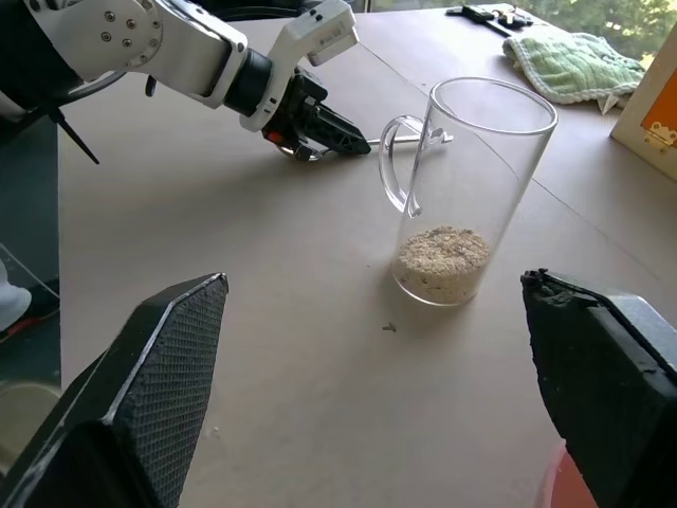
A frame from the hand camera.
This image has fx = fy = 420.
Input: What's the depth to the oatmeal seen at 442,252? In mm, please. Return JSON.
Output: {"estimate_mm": 251}
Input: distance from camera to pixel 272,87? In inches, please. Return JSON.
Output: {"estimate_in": 12.4}
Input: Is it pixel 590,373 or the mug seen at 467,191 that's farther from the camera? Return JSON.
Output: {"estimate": "mug seen at 467,191"}
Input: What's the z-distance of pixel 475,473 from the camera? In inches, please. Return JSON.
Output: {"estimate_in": 8.0}
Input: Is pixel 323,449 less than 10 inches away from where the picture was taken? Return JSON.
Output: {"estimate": true}
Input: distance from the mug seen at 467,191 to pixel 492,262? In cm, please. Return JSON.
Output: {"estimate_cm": 10.7}
